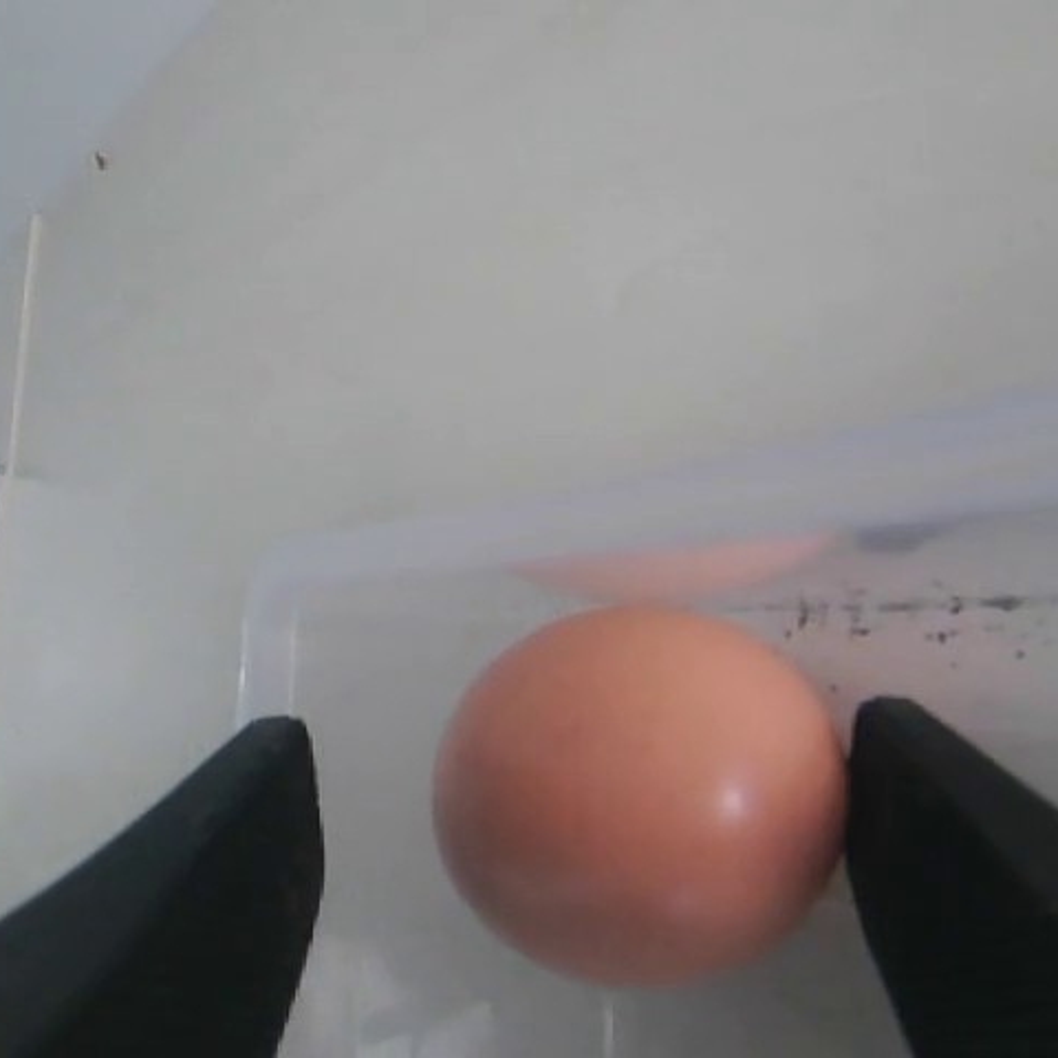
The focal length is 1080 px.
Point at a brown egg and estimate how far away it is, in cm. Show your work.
Pixel: (642, 772)
Edges: (435, 795), (845, 795)
Span in the image = 845 - 435 = 410 px
Physical span: about 4.3 cm
Depth = focal length * physical span / span in the image = 1080 * 4.3 / 410 = 11.3 cm
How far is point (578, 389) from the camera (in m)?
0.197
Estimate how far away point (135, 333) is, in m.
0.414
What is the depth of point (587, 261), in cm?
20.0
